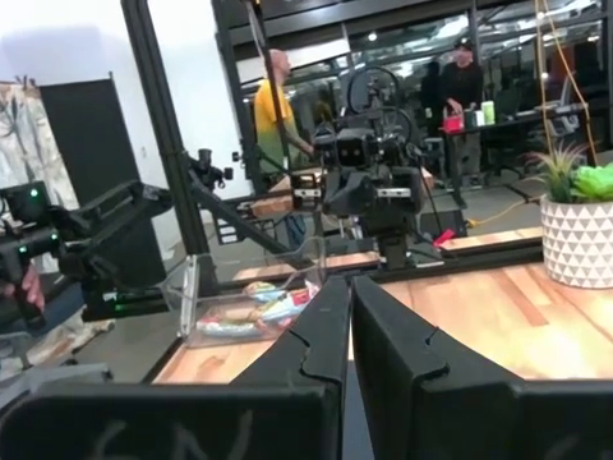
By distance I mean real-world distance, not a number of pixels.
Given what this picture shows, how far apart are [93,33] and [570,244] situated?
3.655 m

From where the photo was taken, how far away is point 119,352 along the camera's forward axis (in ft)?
8.475

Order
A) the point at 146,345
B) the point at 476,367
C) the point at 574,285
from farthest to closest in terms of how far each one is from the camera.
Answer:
the point at 146,345
the point at 574,285
the point at 476,367

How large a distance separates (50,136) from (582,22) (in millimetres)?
5231

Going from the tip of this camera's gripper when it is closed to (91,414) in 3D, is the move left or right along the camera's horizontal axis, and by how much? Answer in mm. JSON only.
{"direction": "left", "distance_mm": 31}

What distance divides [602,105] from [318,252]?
17.076 feet

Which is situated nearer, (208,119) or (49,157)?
(49,157)

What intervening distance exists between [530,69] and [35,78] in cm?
465.4

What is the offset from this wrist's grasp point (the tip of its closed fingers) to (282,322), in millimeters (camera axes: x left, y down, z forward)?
(49, 125, 537)

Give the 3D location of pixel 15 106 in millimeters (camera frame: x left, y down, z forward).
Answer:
(1899, -806, 2737)

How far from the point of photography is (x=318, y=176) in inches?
23.96

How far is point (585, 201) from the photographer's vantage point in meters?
0.572

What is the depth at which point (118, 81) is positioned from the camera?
3.338m

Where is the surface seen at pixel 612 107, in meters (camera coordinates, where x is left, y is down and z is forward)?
(-3.419, -1.363, 4.503)

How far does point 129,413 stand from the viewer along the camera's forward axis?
0.035m

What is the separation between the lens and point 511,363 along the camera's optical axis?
1.522 feet

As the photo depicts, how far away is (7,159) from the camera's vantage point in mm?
2584

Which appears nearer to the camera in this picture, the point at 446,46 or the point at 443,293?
the point at 443,293

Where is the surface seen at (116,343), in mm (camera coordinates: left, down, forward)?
(1225, 730, 2716)

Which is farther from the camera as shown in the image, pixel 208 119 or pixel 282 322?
pixel 208 119

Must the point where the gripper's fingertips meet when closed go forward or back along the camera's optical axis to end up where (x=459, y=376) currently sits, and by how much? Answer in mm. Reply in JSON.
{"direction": "back", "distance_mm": 50}

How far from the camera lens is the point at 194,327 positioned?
0.681 m

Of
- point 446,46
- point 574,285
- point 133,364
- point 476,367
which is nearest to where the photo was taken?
point 476,367

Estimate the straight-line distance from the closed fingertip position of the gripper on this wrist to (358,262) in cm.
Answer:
72.6

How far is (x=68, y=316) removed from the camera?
2055mm

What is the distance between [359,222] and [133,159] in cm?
320.6

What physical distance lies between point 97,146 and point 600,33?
5133 mm
